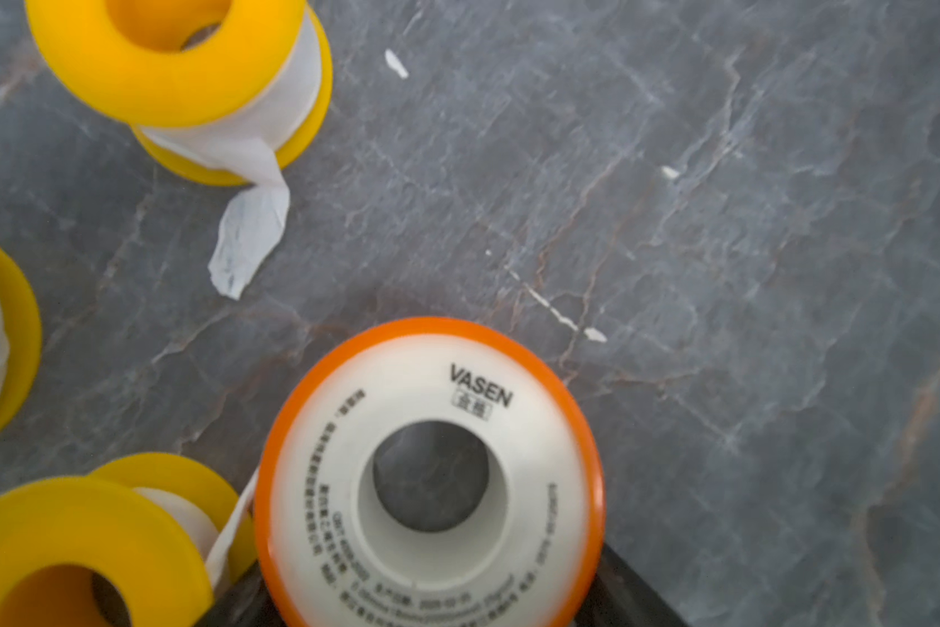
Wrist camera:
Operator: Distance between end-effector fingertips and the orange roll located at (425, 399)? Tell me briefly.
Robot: Around 4.5 centimeters to the orange roll located at (425, 399).
